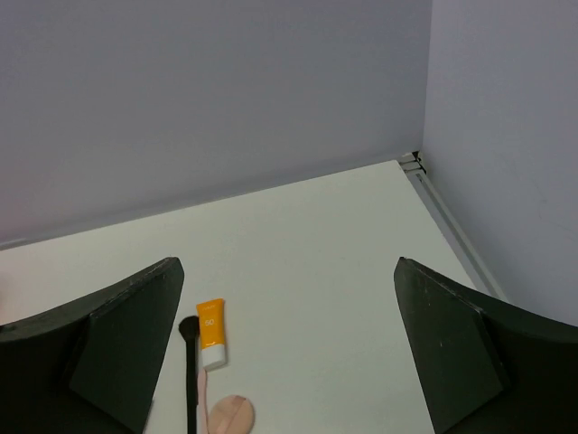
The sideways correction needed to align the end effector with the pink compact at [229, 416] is 72 millimetres to the left.
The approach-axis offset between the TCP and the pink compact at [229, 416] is 21 millimetres.
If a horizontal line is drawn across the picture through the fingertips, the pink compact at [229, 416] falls below it.
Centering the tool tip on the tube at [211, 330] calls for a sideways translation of 114 millimetres to the left.
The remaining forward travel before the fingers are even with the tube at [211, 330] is 141 millimetres.
